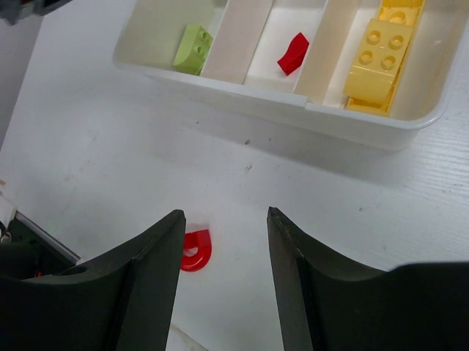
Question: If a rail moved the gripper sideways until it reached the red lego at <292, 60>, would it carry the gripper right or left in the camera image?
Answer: right

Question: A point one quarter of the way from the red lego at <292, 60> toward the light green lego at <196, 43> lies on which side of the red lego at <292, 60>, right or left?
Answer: left

